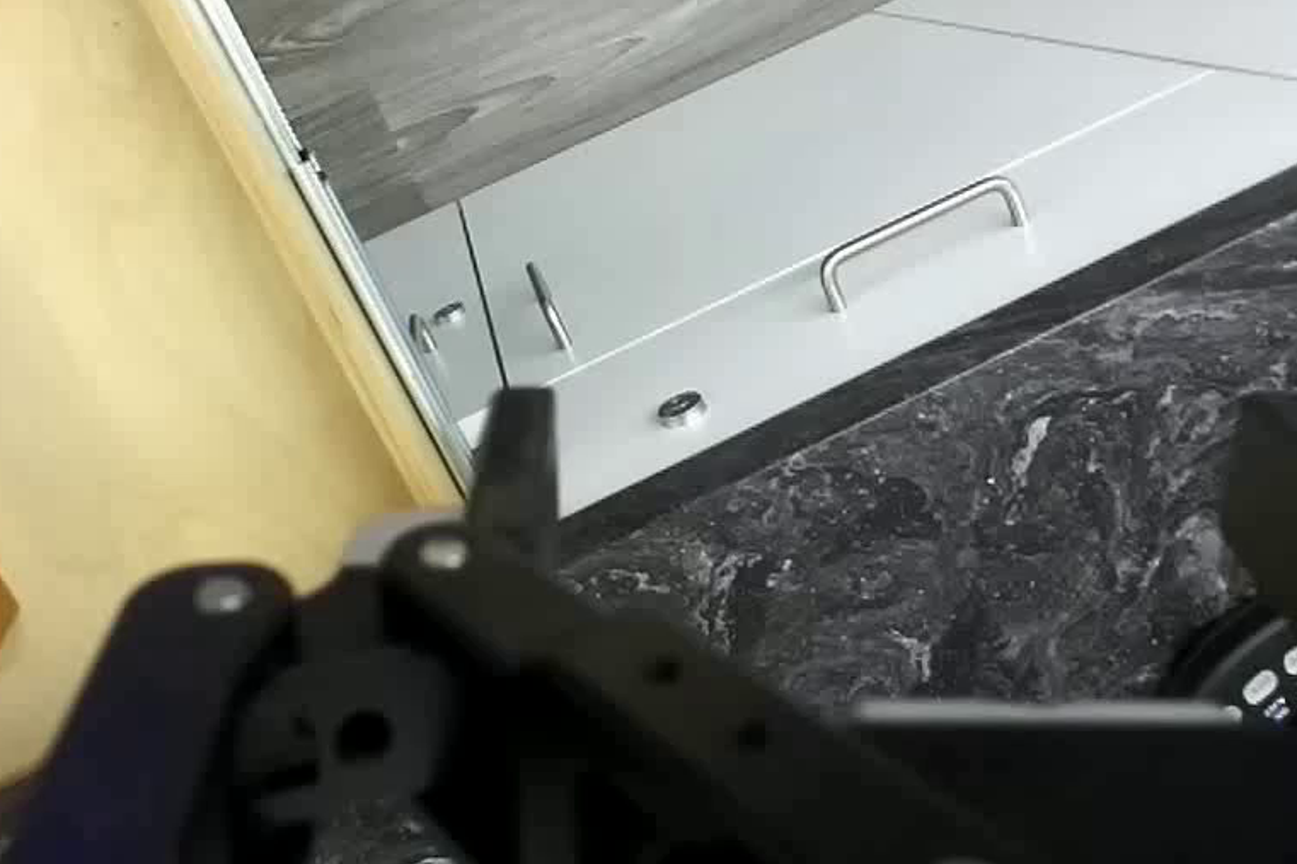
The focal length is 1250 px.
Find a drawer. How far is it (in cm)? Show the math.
Position in the image: (691, 203)
Edge pixels: (490, 298), (1046, 43)
Size in pixels = sqrt((1046 - 490)^2 + (298 - 43)^2) = 612 px
Real size: about 44.7 cm
Distance = focal length * real size / size in pixels = 1250 * 44.7 / 612 = 91.3 cm
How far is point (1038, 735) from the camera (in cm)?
9.5
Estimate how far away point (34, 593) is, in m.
0.60
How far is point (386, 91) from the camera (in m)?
1.29
